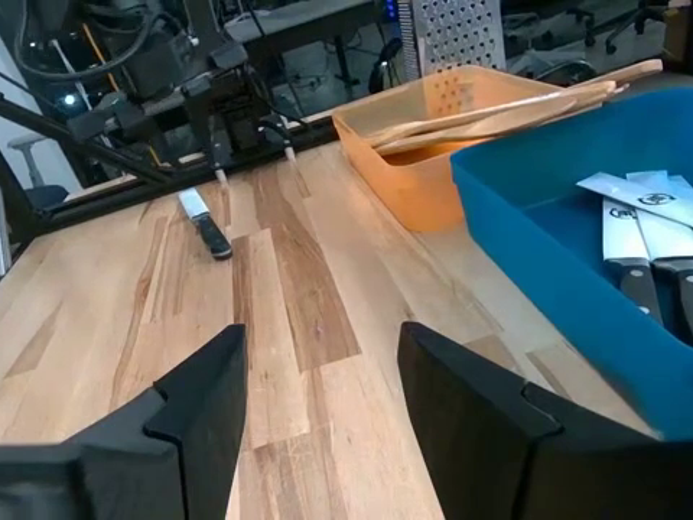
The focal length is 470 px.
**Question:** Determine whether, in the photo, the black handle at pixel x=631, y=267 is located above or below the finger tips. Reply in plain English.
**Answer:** The black handle at pixel x=631, y=267 appears above the finger tips in the photo.

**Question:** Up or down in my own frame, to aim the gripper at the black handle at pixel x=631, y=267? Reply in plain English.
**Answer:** In the gripper's own frame, pointing straight at the black handle at pixel x=631, y=267 requires the gripper to move down.

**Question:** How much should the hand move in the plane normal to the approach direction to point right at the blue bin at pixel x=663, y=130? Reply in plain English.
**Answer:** Relative to where the gripper currently aims, the blue bin at pixel x=663, y=130 lies 11.3 in right and 0.9 in up.

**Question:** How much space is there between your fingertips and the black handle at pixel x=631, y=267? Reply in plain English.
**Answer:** The separation between the fingertips and the black handle at pixel x=631, y=267 measures 10.8 in.

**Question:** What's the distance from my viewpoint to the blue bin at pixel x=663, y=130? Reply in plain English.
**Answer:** The blue bin at pixel x=663, y=130 lies at roughly 14.4 in from the camera.

